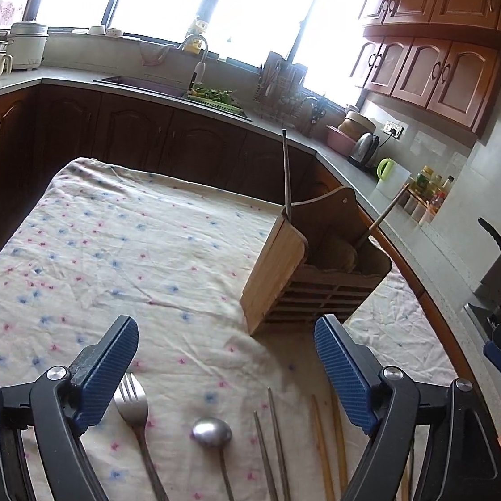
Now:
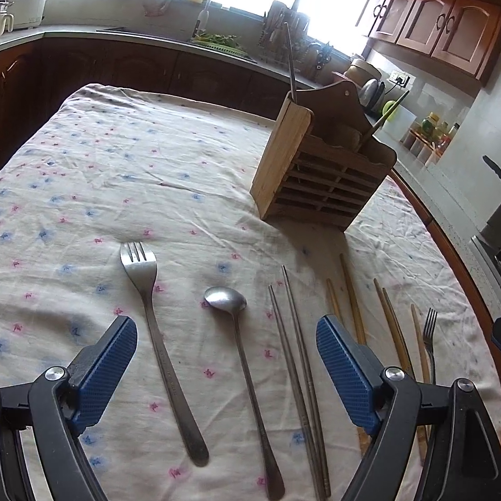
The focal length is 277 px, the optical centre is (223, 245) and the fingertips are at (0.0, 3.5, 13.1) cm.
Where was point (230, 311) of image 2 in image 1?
[217, 444]
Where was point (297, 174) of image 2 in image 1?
[287, 298]
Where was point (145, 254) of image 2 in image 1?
[135, 391]
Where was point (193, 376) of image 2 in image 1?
[184, 499]
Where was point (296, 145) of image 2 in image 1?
[287, 274]
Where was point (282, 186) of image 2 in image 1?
[272, 310]
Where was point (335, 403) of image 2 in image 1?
out of view
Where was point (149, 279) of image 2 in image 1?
[141, 418]
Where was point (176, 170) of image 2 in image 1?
[165, 282]
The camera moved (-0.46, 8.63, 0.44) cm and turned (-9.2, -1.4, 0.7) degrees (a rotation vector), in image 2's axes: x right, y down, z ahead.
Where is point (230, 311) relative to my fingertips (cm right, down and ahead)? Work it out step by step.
Match in image 1: (217, 444)
Lens distortion: too large to triangulate
Estimated depth: about 22.0 cm
Right of the camera: about 0.6 cm
Down from the camera: about 5.4 cm
Offset = (right, down, depth) - fingertips = (0.6, 5.4, 22.0) - (0.0, 3.5, 13.1) = (0.6, 1.9, 8.9) cm
Between the fingers? no
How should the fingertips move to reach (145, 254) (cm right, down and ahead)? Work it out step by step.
Match in image 1: (135, 391)
Lens distortion: too large to triangulate
Estimated depth: about 22.3 cm
Right of the camera: about -6.5 cm
Down from the camera: about 0.8 cm
Offset = (right, down, depth) - fingertips = (-6.5, 0.8, 22.3) - (0.0, 3.5, 13.1) = (-6.5, -2.7, 9.2) cm
Between the fingers? no
